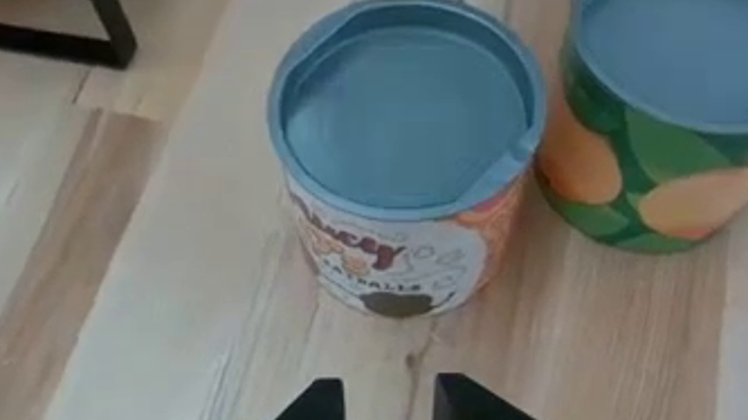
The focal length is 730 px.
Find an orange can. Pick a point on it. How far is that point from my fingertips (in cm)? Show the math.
Where the fingertips would meet: pixel (386, 409), depth ≈ 11.0 cm
Orange can: pixel (405, 138), depth ≈ 17.5 cm
Forward = object depth - fingertip depth = 17.5 - 11.0 = 6.5 cm
Right of the fingertips ≈ 1.1 cm
Down from the fingertips ≈ -5.4 cm
Distance = √(forward² + right² + down²) = √(6.5² + 1.1² + (-5.4)²) = 8.5 cm
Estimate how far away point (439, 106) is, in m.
0.18
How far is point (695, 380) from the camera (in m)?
0.19
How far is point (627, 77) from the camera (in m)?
0.17
